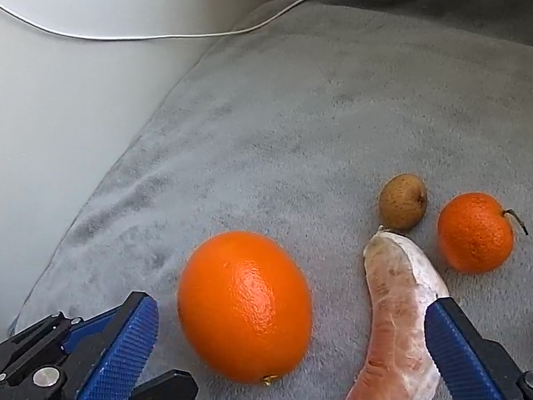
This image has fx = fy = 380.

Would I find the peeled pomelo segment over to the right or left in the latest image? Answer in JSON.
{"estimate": "right"}
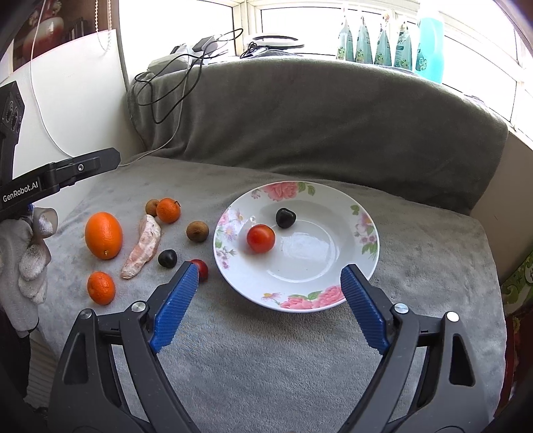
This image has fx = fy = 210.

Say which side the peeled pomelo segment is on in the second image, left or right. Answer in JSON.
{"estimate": "left"}
